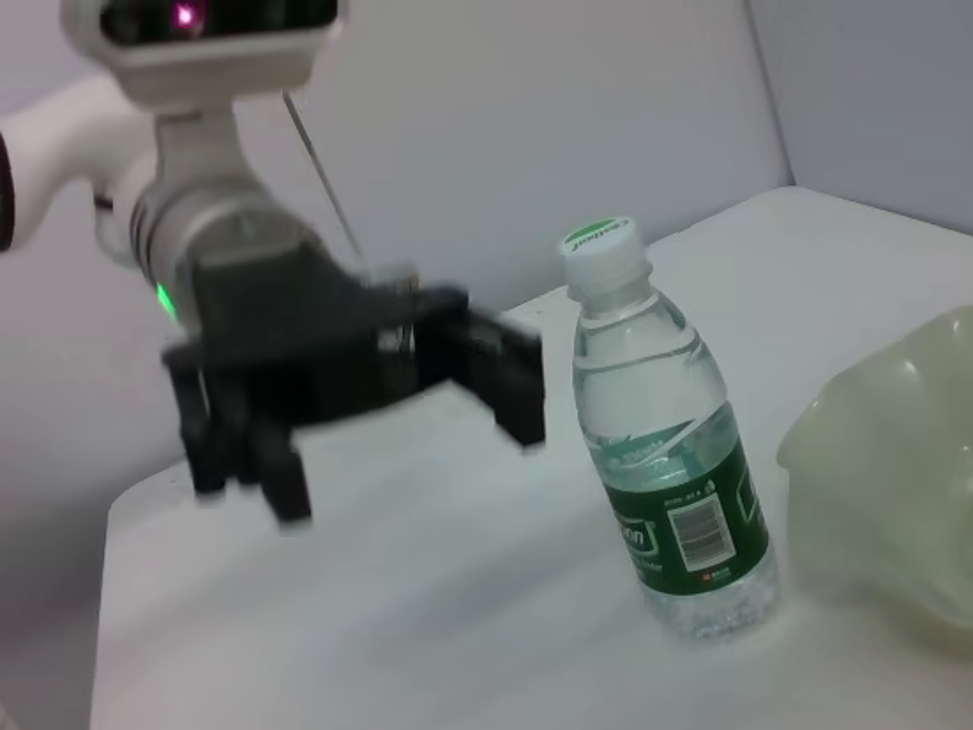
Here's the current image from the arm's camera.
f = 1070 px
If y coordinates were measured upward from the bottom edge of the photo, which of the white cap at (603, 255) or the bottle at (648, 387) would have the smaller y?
the bottle
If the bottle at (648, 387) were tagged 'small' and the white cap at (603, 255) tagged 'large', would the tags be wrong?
yes
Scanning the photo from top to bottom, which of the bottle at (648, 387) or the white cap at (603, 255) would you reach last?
the bottle
